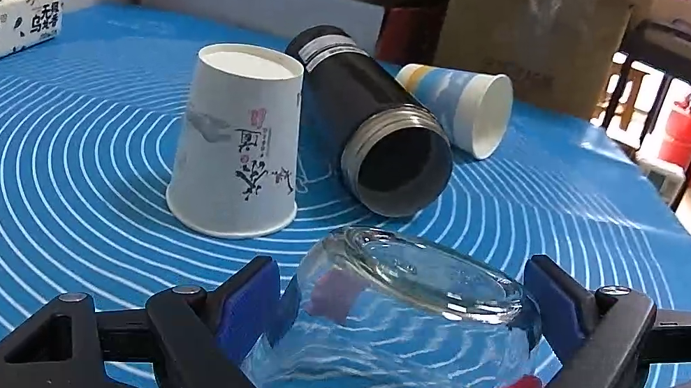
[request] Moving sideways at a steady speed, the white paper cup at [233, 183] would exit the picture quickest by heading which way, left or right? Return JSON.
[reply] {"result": "left"}
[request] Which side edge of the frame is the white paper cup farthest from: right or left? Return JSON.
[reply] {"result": "right"}
